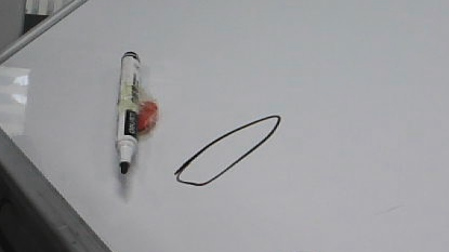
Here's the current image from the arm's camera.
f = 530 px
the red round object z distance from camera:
41.5 cm.
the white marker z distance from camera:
40.6 cm.
